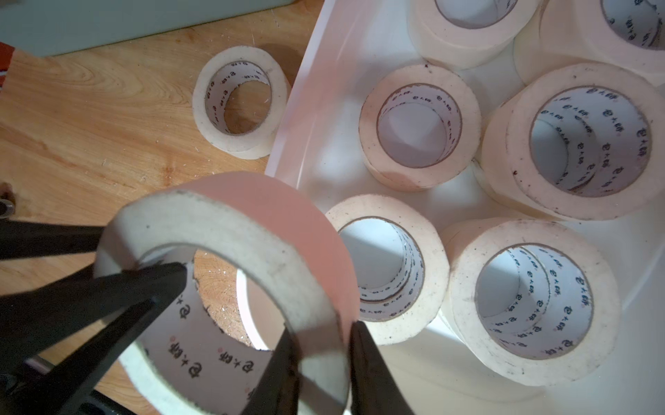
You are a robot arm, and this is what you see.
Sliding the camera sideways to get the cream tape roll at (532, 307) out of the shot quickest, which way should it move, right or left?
Left
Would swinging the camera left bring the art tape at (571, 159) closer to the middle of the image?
No
